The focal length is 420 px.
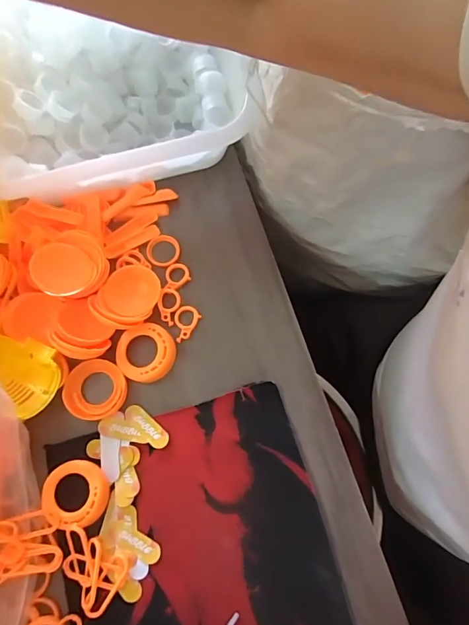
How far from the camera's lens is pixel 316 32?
24.7cm

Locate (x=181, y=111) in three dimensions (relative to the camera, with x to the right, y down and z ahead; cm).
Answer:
(-6.1, -22.9, 47.6)

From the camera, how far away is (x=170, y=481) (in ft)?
1.25

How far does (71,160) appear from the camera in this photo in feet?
1.42

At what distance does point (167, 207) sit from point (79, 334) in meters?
0.17

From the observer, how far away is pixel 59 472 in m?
0.38

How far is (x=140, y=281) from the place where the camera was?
0.42 metres

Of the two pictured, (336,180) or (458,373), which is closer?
(458,373)

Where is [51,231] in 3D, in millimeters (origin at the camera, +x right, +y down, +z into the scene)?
(-190, -84, 434)

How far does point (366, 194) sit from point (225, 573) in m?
0.38

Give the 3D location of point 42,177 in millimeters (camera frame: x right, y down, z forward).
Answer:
(-175, -123, 381)

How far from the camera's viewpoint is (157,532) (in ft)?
1.22

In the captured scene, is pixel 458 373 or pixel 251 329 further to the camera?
pixel 251 329

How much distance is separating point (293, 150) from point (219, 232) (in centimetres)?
11.4

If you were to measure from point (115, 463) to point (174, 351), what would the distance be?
0.12 meters

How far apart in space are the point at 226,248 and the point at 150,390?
0.17m

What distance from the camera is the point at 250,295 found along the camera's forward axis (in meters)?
0.43

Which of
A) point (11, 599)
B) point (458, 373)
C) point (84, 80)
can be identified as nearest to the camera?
point (458, 373)

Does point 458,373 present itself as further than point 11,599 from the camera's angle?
No

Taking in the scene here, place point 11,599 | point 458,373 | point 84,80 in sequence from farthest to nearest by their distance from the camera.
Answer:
point 84,80
point 11,599
point 458,373

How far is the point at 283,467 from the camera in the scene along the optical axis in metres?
0.38

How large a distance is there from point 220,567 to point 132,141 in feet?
1.43

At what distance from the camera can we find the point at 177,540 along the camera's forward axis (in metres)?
0.37
